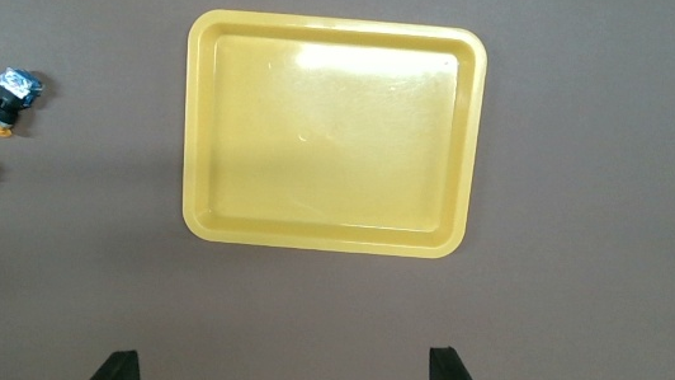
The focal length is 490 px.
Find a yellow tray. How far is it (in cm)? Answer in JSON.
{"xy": [333, 134], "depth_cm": 58.8}
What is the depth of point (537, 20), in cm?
56.1
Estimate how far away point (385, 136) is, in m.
0.587
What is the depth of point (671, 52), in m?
0.563
